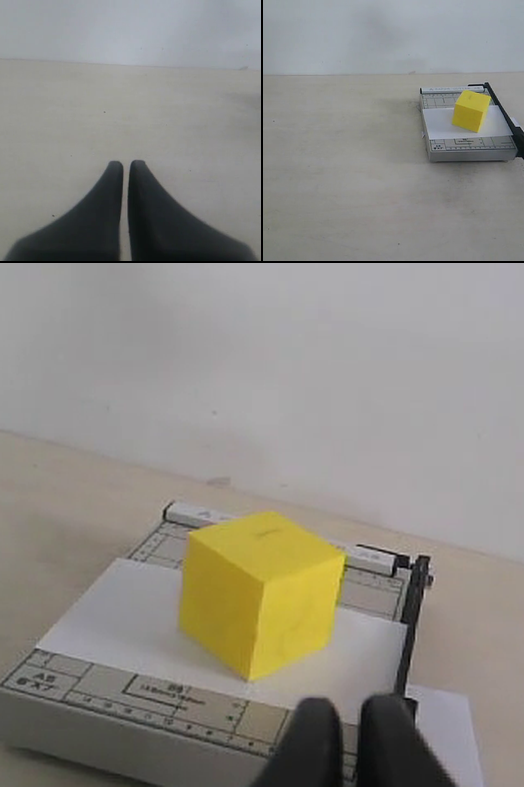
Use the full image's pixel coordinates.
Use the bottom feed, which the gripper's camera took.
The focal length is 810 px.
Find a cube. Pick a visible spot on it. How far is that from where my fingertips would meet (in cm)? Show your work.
Where the fingertips would meet: pixel (351, 752), depth ≈ 12.0 cm
Cube: pixel (261, 593), depth ≈ 39.6 cm
Forward = object depth - fingertip depth = 39.6 - 12.0 = 27.6 cm
Right of the fingertips ≈ -4.5 cm
Down from the fingertips ≈ -0.4 cm
Straight-line distance = sqrt(forward^2 + right^2 + down^2) = sqrt(27.6^2 + (-4.5)^2 + (-0.4)^2) = 28.0 cm
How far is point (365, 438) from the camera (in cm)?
67.2
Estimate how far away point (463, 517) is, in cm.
68.0
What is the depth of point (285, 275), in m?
0.632
